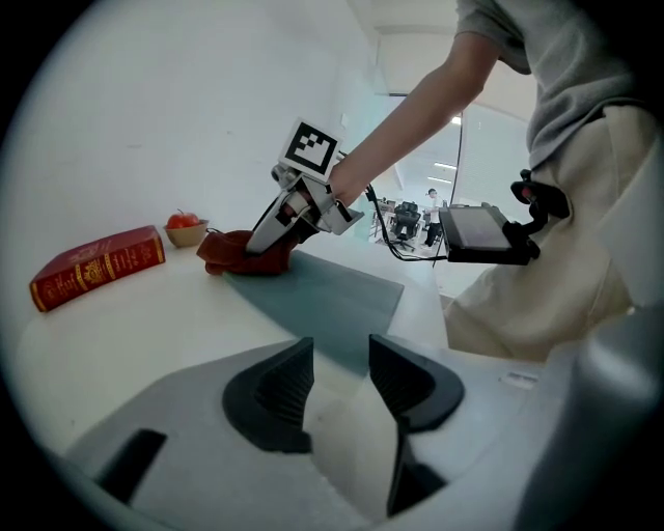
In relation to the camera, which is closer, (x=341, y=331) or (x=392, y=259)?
(x=341, y=331)

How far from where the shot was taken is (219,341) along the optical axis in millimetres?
114

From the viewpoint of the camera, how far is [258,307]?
164mm

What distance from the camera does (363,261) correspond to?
0.342 m

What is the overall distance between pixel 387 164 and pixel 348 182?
0.069 m

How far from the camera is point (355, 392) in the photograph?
9.5 centimetres

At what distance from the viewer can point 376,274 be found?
288 millimetres

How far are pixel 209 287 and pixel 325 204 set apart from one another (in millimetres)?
193

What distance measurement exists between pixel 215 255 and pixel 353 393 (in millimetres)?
221

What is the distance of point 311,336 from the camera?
136 mm

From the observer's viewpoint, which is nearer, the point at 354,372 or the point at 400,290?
the point at 354,372

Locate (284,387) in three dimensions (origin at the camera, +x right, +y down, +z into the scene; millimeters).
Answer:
(-24, 62, 65)

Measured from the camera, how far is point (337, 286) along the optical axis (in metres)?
0.225

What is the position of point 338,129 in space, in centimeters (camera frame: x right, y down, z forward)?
(3.4, -86.4, 81.2)

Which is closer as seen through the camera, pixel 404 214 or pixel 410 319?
pixel 410 319

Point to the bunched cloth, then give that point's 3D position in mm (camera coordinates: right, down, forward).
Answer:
(244,255), at (-125, -13, 202)

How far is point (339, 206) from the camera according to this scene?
8.89 inches

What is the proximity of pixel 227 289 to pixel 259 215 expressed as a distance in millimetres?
476
